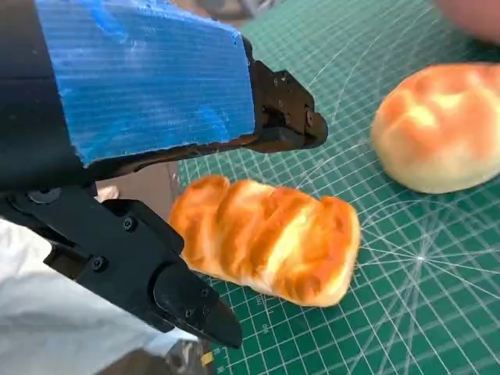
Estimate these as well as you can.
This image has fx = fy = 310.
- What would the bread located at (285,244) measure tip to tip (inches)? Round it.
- It's about 4 in long.
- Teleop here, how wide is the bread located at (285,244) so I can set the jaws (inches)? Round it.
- Around 2 in across.
